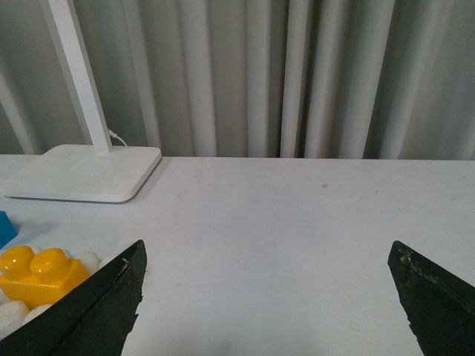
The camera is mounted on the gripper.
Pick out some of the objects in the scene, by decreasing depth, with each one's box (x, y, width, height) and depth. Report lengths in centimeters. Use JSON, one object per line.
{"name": "gray curtain", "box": [0, 0, 475, 159], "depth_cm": 51.2}
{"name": "white desk lamp", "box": [1, 0, 161, 202], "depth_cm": 47.8}
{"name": "blue toy block", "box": [0, 211, 18, 37], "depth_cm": 36.2}
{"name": "yellow toy brick", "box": [0, 246, 89, 63], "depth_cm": 23.1}

